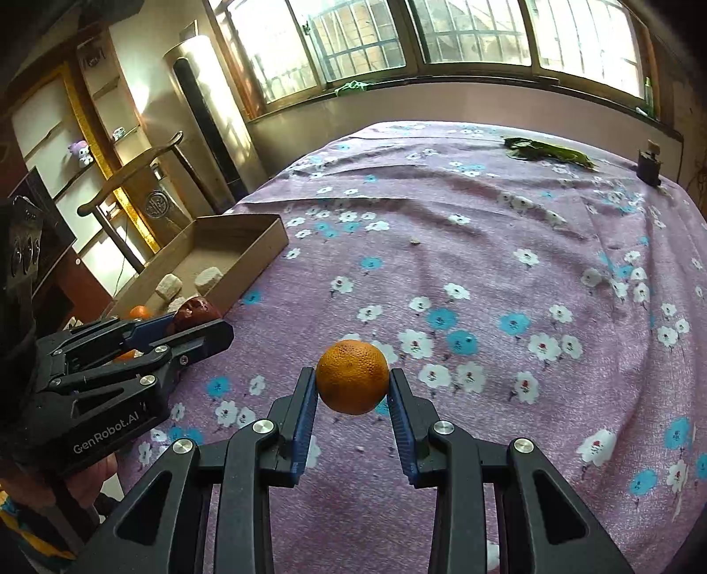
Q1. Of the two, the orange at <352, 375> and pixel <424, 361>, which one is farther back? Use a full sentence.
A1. Given the orange at <352, 375> and pixel <424, 361>, the farther one from the lens is pixel <424, 361>.

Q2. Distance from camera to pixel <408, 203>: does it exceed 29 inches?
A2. no

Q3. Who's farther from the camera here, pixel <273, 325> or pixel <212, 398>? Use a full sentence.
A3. Comparing pixel <273, 325> with pixel <212, 398>, the object at greater depth is pixel <273, 325>.

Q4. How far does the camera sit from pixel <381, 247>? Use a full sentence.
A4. Pixel <381, 247> sits 10.8 inches from the camera.

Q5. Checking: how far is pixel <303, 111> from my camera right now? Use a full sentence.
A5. Measured from the camera, pixel <303, 111> is 56.2 inches away.

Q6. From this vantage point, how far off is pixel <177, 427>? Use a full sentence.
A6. From the viewpoint of this photo, pixel <177, 427> is 7.5 inches away.

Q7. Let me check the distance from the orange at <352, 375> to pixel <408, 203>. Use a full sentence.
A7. Pixel <408, 203> lies at a distance from the orange at <352, 375> of about 10.1 inches.

